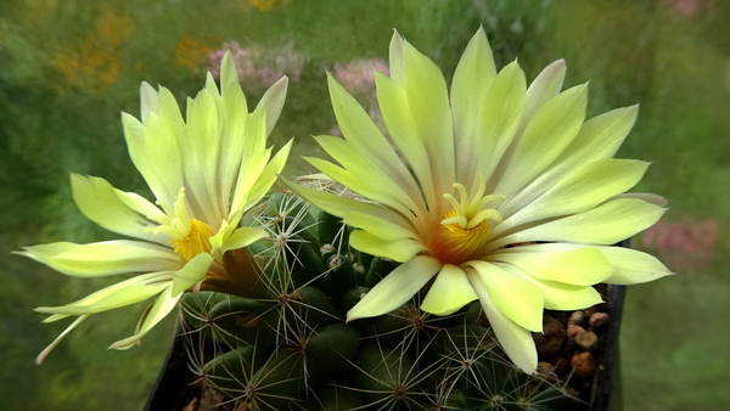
**Say how far the flower center at (465, 225) is from the flower petal at (591, 225).
[A] 0.020 metres
[B] 0.038 metres**
[A] 0.020 metres

**Next: the spot at (73, 151) or the smaller yellow flower at (184, 208), which is closer to the camera?
[A] the spot at (73, 151)
[B] the smaller yellow flower at (184, 208)**
[B] the smaller yellow flower at (184, 208)

**So how far is the smaller yellow flower at (184, 208) from the spot at (73, 151)?
[A] 0.065 metres
[B] 0.041 metres**
[A] 0.065 metres

**Estimate the distance between the camera and the flower center at (465, 225).
[A] 0.108 metres
[B] 0.066 metres**
[A] 0.108 metres

**The spot at (146, 79) to the spot at (584, 67), how far?
[A] 0.107 metres
[B] 0.202 metres
[C] 0.056 metres
[D] 0.030 metres**
[A] 0.107 metres

